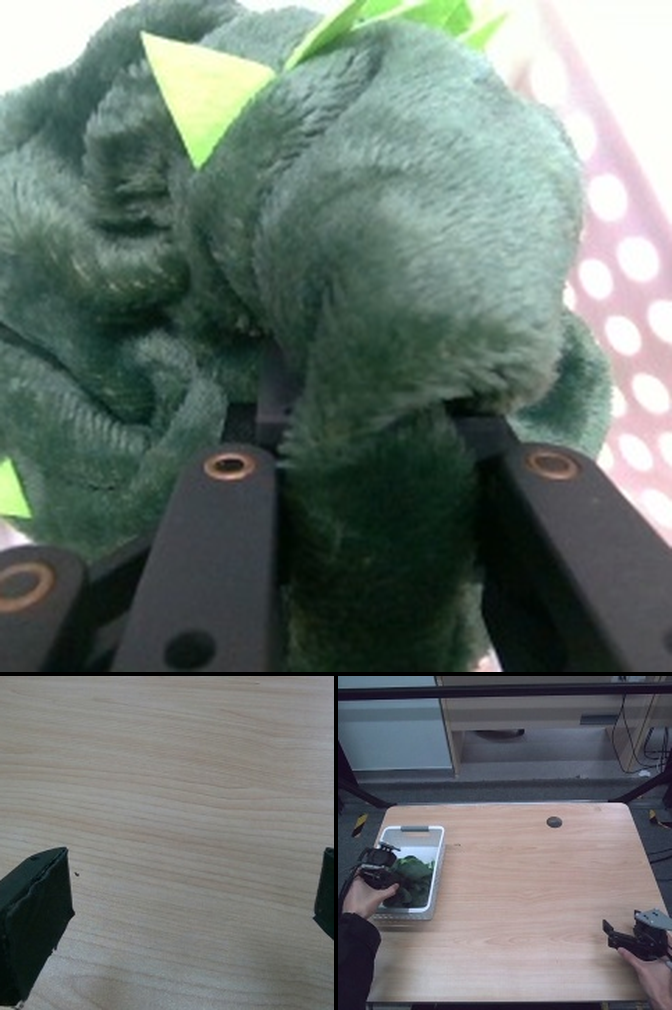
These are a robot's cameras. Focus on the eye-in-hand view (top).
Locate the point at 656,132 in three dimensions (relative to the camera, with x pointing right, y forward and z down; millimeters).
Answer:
(103, 203, -66)

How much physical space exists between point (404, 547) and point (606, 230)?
0.091 m

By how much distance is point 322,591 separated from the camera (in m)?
0.075

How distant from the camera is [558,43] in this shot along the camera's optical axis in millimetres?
126

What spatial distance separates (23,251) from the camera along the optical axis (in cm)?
9.8

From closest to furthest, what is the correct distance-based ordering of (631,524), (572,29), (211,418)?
(631,524) < (211,418) < (572,29)

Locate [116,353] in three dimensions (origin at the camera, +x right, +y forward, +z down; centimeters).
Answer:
(-4.0, 10.7, 0.3)

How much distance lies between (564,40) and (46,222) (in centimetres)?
10.5

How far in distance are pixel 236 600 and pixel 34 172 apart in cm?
8.5

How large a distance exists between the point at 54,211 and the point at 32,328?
0.070ft

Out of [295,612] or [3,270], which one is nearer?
[295,612]

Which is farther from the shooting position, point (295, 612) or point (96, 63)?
point (96, 63)

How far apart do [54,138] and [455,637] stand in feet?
0.352

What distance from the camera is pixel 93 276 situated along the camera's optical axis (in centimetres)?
9.7

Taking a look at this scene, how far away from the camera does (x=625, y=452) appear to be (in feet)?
0.503

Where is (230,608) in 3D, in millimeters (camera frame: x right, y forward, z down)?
(-9, 52, 24)

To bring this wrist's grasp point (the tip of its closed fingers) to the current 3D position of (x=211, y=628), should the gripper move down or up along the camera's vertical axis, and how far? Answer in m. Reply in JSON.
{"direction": "down", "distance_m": 0.017}

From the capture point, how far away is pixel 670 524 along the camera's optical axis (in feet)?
0.479

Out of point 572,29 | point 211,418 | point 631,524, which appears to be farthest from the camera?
point 572,29

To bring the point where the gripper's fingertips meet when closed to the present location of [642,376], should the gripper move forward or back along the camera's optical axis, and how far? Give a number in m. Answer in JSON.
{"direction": "forward", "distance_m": 0.024}

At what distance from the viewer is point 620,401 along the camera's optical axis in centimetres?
14.9

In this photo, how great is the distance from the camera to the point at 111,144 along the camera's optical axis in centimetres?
9.0

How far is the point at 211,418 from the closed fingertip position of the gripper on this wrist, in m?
0.029

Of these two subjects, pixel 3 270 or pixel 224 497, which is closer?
pixel 224 497

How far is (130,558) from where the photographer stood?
0.222ft

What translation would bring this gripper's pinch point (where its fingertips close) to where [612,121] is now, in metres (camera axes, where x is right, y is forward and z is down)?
(0.052, 0.007, -0.049)

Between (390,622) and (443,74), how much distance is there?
6.9cm
